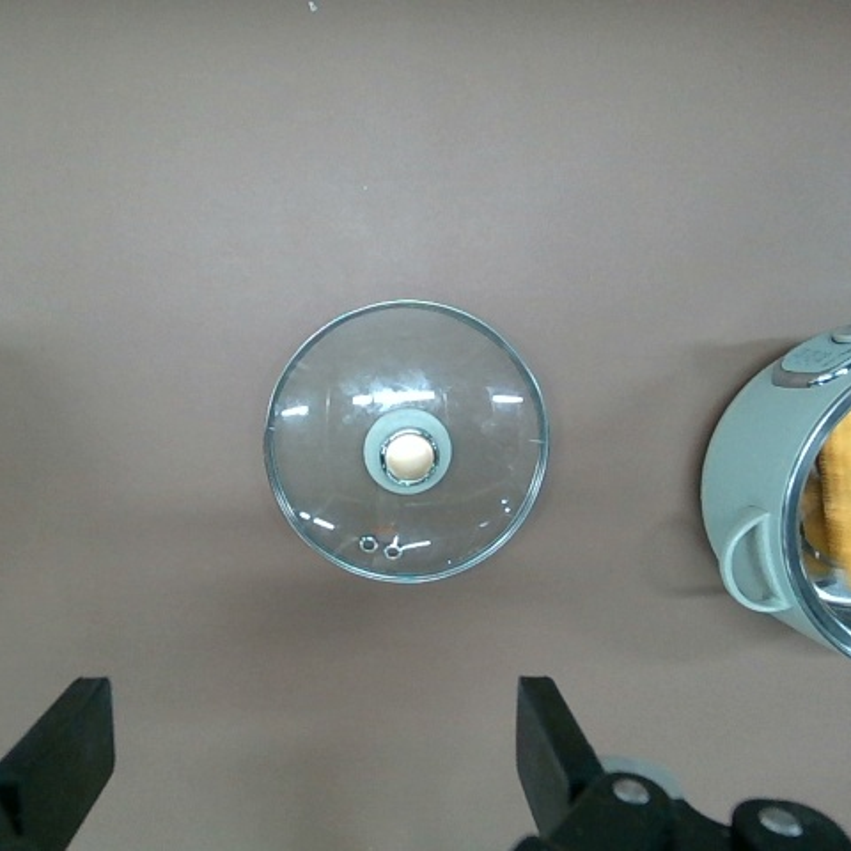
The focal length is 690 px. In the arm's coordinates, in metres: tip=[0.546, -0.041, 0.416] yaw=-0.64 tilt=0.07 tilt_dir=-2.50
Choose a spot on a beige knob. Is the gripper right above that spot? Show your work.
Beige knob: at (408, 456)
Spot straight below the gripper: (357, 431)
Error right in the picture ~ 0.040 m
Error up in the picture ~ -0.012 m
Picture right, in the arm's axes = (cos(yaw), sin(yaw)) = (cos(-0.64), sin(-0.64)) = (0.802, -0.597)
Picture up, in the arm's axes = (-sin(yaw), cos(yaw)) = (0.597, 0.802)
Move = error right * picture right + error up * picture up = 0.040 * (0.802, -0.597) + (-0.012) * (0.597, 0.802) = (0.025, -0.034) m
New position = tip + move = (0.546, -0.041) + (0.025, -0.034) = (0.571, -0.075) m
Length of the move = sqrt(0.025**2 + (-0.034)**2) = 0.042 m
Lined up (within 0.02 m)? 0.042 >= 0.02, so no
